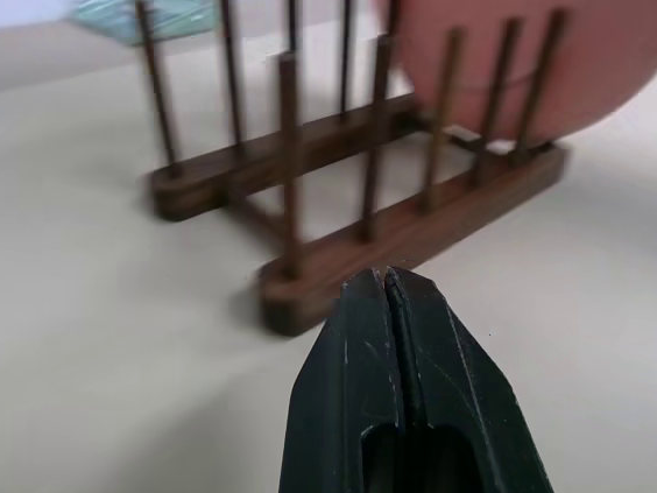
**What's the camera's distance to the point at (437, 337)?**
7.1cm

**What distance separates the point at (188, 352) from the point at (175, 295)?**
3.0cm

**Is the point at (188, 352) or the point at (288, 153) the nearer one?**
the point at (288, 153)

